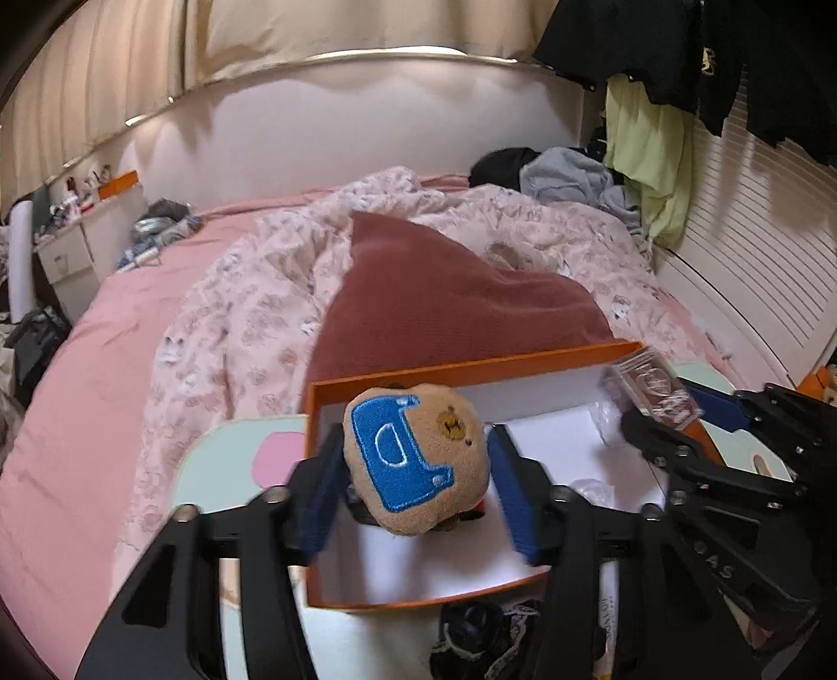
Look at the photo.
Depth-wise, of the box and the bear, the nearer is the bear.
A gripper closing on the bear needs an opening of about 1.8in.
